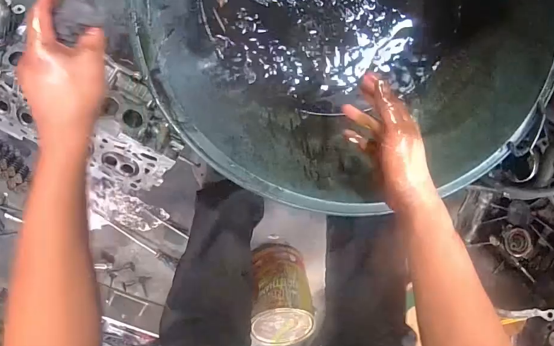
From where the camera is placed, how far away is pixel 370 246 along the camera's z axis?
604 mm

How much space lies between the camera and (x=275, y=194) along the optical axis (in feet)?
1.627

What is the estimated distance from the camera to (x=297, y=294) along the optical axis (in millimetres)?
798

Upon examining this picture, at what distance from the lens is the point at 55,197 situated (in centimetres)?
24.1

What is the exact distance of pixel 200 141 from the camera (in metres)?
0.455

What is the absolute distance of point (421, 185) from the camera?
0.342m

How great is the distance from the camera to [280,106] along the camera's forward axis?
2.191 feet

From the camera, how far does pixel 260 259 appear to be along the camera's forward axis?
905mm
